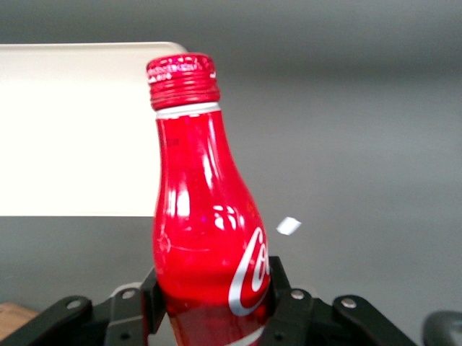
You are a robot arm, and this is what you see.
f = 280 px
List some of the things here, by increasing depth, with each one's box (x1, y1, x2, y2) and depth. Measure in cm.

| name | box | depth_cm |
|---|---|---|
| white rectangular tray | [0, 43, 186, 216] | 43.6 |
| small white paper piece | [276, 217, 301, 235] | 44.4 |

